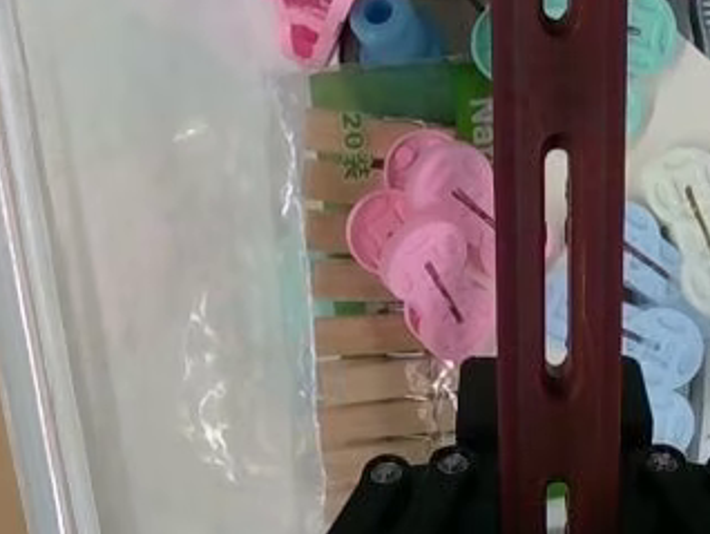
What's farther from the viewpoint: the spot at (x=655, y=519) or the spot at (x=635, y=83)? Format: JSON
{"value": "spot at (x=635, y=83)"}

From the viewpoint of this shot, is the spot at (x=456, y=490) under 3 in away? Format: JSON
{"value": false}

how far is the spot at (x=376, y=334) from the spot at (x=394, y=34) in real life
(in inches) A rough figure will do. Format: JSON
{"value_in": 4}

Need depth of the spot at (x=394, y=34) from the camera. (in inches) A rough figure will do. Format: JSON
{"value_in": 11}

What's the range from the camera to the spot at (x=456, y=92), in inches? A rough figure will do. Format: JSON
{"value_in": 11}

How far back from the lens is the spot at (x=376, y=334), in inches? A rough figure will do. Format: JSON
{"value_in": 12}

